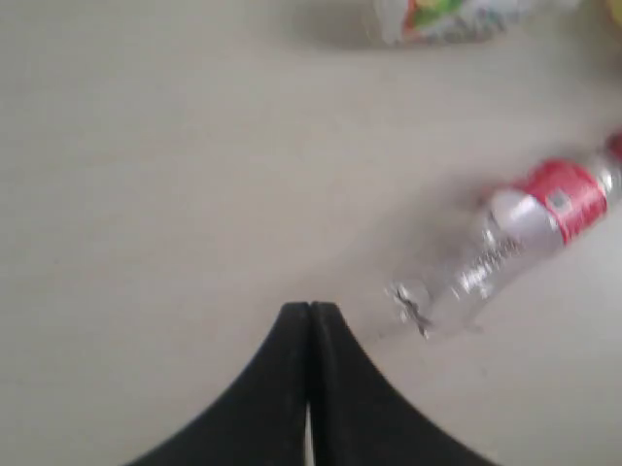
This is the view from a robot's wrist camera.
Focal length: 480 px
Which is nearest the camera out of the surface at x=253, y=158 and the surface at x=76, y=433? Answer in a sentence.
I'd say the surface at x=76, y=433.
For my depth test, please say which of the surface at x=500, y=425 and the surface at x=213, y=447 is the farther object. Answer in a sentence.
I think the surface at x=500, y=425.
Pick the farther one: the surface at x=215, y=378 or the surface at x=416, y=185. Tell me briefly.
Farther: the surface at x=416, y=185
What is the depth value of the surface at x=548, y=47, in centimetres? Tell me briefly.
Roughly 44.4 centimetres.
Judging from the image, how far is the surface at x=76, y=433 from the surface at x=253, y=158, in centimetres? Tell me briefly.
About 22.8 centimetres, straight-line.
